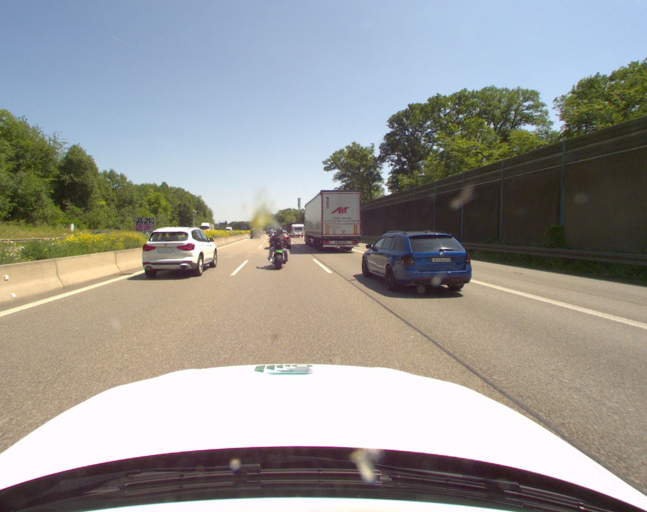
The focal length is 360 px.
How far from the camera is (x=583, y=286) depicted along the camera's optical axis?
1024 cm

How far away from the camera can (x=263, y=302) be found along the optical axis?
759 centimetres

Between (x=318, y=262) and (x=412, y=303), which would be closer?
(x=412, y=303)

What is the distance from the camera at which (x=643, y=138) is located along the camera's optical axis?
12714 mm

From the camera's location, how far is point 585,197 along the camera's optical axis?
14887 millimetres

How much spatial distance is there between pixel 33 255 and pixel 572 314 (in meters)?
13.1

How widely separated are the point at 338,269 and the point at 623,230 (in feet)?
31.4

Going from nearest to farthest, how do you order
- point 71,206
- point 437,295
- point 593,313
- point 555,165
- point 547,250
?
point 593,313 < point 437,295 < point 547,250 < point 555,165 < point 71,206

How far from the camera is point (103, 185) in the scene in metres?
71.7

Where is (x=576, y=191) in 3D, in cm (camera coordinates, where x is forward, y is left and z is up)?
(1529, -974, 256)

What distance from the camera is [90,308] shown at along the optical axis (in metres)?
6.85

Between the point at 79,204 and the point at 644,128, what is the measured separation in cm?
6910

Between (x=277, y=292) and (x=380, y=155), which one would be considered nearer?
(x=277, y=292)

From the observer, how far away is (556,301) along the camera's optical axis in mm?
8101

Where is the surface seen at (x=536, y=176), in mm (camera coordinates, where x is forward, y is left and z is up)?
(17329, -9413, 3624)

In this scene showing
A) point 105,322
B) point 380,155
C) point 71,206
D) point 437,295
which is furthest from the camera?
point 380,155

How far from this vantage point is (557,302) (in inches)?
313

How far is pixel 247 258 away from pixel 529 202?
14.0m

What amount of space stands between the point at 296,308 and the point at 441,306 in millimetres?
2827

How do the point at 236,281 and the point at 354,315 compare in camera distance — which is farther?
the point at 236,281

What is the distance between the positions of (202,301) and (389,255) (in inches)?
183

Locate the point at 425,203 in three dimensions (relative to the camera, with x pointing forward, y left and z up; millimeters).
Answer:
(29356, -7810, 4179)

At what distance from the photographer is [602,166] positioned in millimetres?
14098
